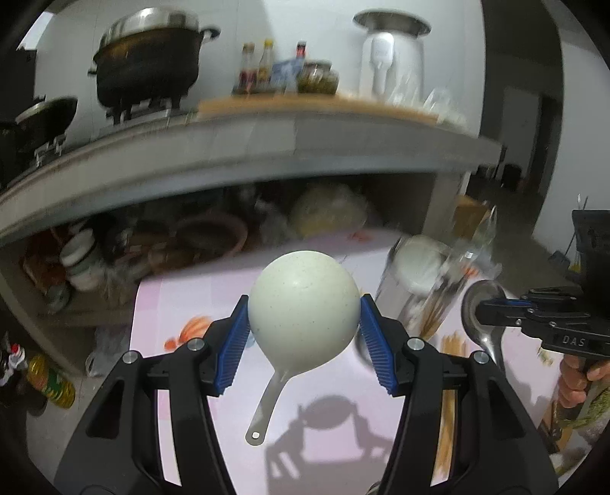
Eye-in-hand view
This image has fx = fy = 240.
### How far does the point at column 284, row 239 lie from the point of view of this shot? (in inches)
~24 in

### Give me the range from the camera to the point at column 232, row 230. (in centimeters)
~65 cm

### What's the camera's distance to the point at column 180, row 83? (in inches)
~15 in

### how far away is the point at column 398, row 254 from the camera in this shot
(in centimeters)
~26 cm

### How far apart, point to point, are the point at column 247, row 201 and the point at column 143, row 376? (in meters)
~0.79 m

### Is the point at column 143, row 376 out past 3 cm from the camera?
yes

